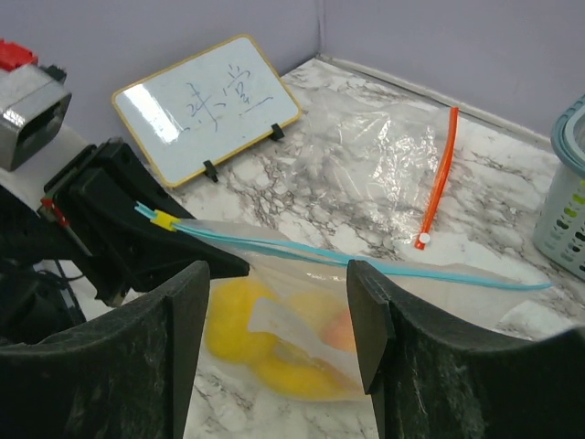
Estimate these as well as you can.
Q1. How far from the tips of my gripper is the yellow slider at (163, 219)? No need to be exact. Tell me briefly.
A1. The yellow slider at (163, 219) is 118mm away.

